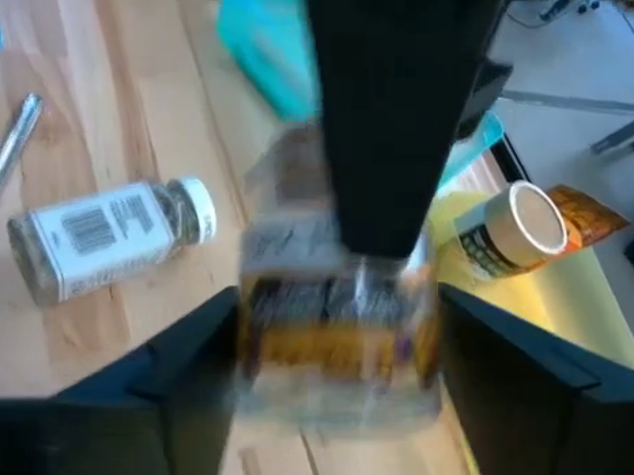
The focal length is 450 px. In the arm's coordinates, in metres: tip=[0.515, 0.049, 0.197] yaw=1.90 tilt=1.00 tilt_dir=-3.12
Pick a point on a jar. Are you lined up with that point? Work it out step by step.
Jar: pixel (335, 330)
Where the gripper would land if lowered straight down: (349, 308)
Gap right in the picture ~ -0.017 m
Gap up in the picture ~ -0.016 m
Picture right, in the arm's axes = (cos(yaw), sin(yaw)) = (cos(1.90), sin(1.90)) = (-0.323, 0.946)
Picture up, in the arm's axes = (-sin(yaw), cos(yaw)) = (-0.946, -0.323)
Move = gap right * picture right + gap up * picture up = -0.017 * (-0.323, 0.946) + (-0.016) * (-0.946, -0.323) = (0.021, -0.011) m
Goal = tip + move = (0.515, 0.049) + (0.021, -0.011) = (0.536, 0.038) m
Distance to move = sqrt(0.021**2 + (-0.011)**2) = 0.024 m
Lined up (within 0.02 m)? 0.024 >= 0.02, so no
